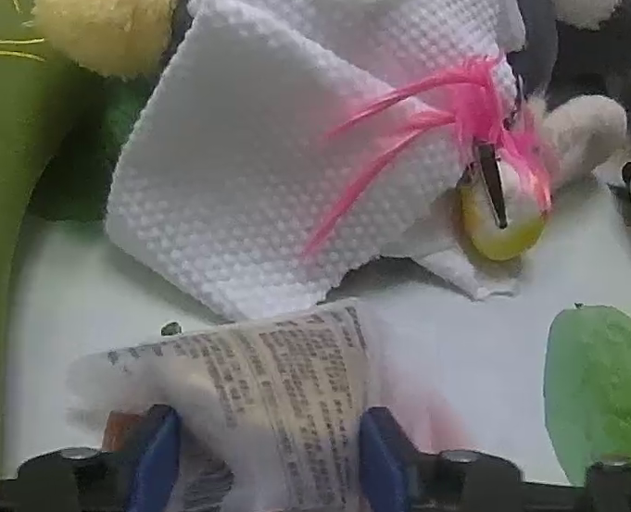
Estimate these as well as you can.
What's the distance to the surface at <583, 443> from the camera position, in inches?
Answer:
About 7.6 inches from the camera.
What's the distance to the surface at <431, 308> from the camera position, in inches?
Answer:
About 8.8 inches from the camera.
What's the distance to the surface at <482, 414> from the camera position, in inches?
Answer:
About 7.8 inches from the camera.
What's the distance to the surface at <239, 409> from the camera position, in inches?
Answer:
About 5.5 inches from the camera.
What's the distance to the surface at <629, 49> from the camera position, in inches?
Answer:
About 11.1 inches from the camera.
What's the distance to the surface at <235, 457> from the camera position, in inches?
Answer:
About 5.5 inches from the camera.
